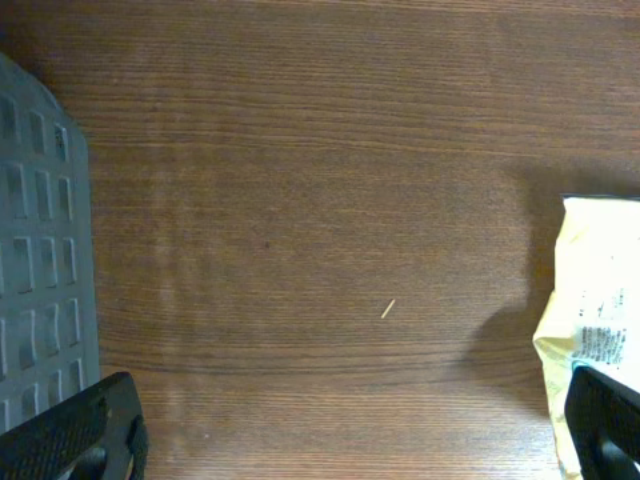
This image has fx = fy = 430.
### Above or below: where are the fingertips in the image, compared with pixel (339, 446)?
above

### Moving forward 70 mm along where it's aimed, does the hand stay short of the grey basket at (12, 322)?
yes

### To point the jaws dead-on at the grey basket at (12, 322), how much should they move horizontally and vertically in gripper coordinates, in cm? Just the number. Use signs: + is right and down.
[-16.1, 5.1]

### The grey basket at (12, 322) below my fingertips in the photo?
no

